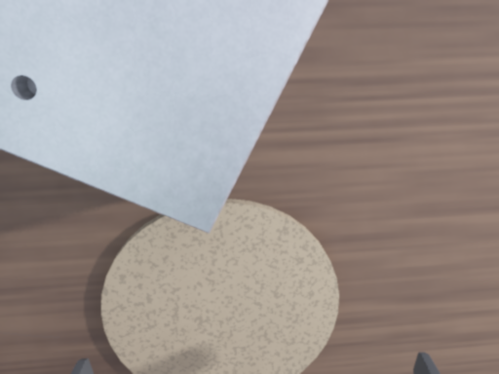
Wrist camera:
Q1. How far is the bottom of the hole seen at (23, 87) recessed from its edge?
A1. 0.7cm

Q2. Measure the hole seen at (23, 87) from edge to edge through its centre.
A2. 0.5cm

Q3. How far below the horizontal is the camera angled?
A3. 70 degrees

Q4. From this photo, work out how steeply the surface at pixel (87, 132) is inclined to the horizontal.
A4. 0 degrees

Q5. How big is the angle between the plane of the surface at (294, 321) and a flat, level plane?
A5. 0 degrees

